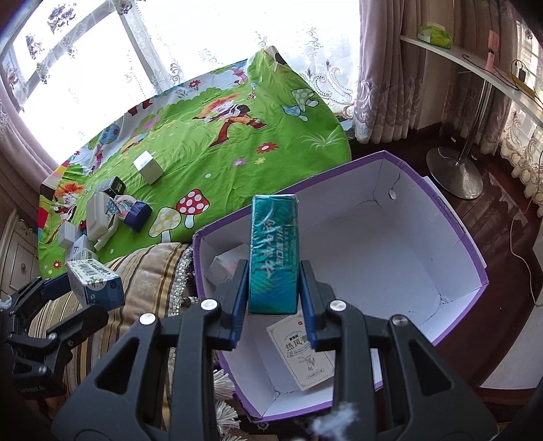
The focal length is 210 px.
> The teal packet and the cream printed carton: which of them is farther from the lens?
cream printed carton
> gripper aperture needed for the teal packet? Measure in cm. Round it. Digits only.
3
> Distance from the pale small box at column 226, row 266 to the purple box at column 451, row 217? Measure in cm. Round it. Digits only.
29
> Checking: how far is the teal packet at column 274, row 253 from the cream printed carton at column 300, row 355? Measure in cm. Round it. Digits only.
18
